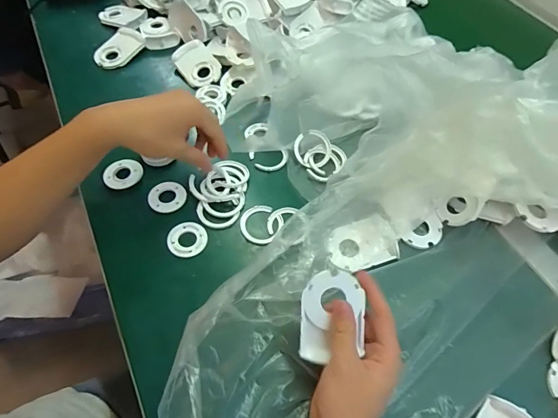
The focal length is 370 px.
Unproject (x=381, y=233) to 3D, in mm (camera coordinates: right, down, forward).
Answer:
(115, 27, 421)

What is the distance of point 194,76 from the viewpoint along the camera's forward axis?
0.58 m

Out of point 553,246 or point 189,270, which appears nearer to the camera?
point 189,270

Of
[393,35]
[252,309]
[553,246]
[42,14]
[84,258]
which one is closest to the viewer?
[252,309]

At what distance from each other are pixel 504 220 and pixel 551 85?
0.566ft

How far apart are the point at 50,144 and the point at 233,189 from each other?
0.20 m

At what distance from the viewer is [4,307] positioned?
90.2cm

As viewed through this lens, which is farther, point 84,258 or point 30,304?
point 84,258

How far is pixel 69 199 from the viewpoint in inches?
43.65

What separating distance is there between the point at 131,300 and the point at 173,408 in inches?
4.66

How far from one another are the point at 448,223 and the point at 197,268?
1.008ft

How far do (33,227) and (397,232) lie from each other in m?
0.39

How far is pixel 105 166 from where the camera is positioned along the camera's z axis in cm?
47.2

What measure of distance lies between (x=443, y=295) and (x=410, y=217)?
0.297ft

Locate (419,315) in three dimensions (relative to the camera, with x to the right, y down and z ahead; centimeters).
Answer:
(14.1, 10.7, 37.4)

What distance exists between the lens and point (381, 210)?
430 millimetres

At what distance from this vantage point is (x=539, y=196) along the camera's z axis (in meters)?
0.42

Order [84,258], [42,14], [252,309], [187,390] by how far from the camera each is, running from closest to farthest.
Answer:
[187,390], [252,309], [42,14], [84,258]

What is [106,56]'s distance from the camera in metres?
0.61

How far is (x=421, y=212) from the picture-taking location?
419 mm

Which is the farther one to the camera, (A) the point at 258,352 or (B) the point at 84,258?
(B) the point at 84,258

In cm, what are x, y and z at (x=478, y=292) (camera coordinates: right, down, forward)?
(21.0, 8.8, 39.3)

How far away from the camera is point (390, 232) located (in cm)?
42.1
